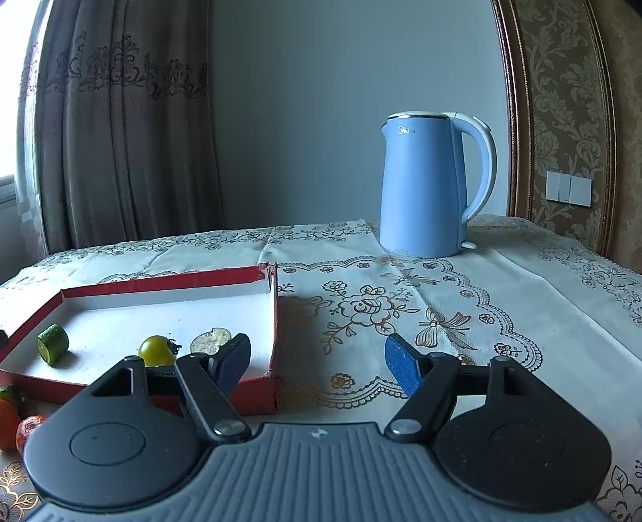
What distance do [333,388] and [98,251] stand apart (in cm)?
69.0

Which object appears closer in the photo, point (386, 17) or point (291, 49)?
point (386, 17)

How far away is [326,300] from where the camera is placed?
34.5cm

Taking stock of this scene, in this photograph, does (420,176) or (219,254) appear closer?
(420,176)

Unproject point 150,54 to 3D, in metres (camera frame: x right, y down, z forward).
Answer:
(-0.668, -0.848, 0.830)

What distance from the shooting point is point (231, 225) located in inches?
55.53

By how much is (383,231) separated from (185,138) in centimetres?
107.2

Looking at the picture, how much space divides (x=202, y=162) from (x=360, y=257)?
1128 mm

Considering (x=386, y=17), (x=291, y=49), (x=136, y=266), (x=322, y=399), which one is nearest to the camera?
(x=322, y=399)

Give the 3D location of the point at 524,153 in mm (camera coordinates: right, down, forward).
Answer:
(625, -344, 705)

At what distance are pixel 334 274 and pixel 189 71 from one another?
1.301 metres

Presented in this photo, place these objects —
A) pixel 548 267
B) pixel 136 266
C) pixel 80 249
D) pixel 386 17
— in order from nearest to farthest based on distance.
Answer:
pixel 548 267, pixel 136 266, pixel 80 249, pixel 386 17

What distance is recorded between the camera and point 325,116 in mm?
1103

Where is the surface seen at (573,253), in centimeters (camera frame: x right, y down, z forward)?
(51.0, -2.8, 43.7)

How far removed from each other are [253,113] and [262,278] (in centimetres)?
110.6

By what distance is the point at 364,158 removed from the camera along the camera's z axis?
1111mm

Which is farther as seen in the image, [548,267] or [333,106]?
[333,106]

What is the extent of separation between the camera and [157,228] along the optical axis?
1036mm

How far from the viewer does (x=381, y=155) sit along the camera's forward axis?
1082mm

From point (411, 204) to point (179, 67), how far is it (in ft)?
4.009

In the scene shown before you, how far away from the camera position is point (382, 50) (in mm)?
933

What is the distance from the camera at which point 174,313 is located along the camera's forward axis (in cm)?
31.8

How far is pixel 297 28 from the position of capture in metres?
1.003
